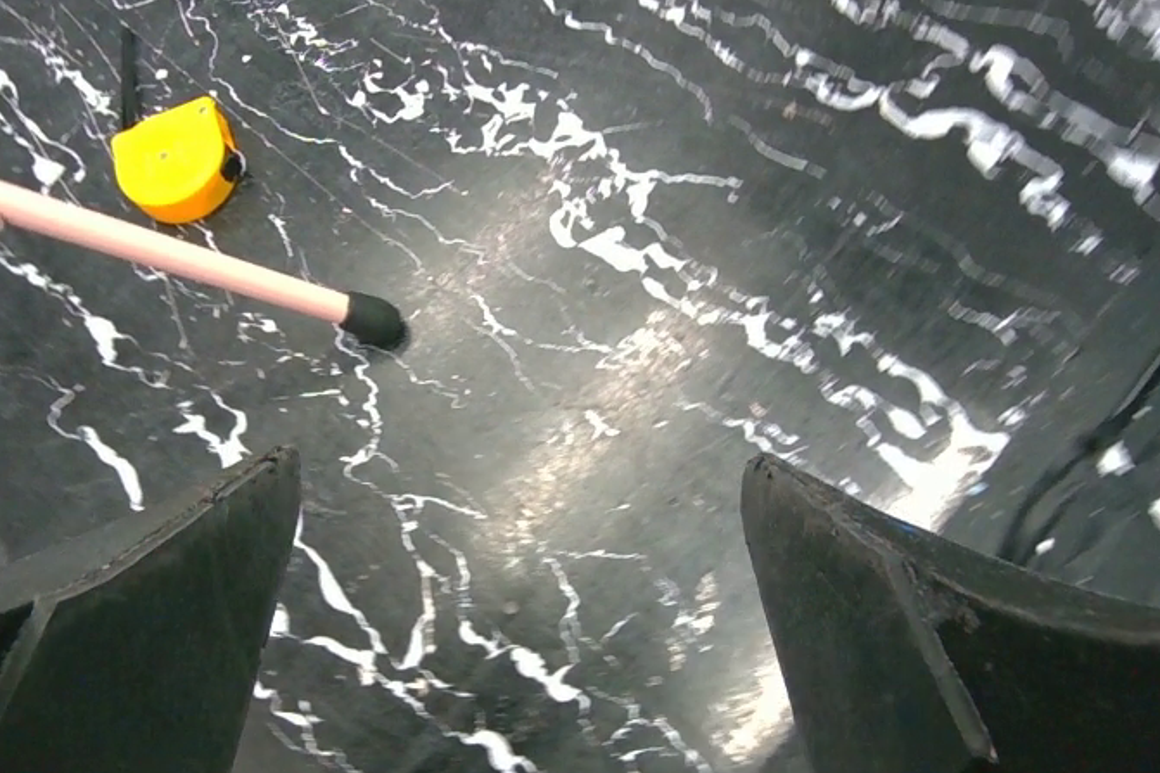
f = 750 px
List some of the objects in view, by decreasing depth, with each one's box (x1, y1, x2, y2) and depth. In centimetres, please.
1. yellow tape measure: [111, 29, 244, 225]; 36.5 cm
2. black round object: [341, 292, 408, 351]; 33.1 cm

